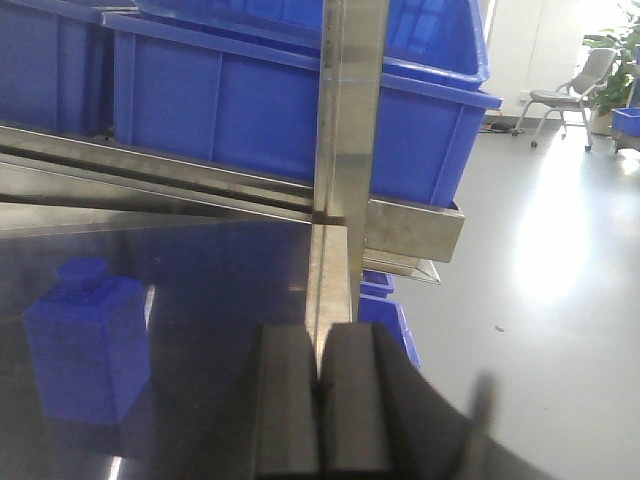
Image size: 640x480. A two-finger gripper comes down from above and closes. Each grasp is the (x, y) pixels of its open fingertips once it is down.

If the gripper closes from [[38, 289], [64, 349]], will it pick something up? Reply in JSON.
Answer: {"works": false, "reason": "slips"}

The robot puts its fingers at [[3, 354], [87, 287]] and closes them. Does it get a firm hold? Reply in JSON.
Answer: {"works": true}

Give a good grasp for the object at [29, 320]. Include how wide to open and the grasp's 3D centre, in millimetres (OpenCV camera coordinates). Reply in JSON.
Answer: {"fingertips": [[2, 330], [165, 301]], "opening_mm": 81, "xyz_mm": [-129, 50, 275]}

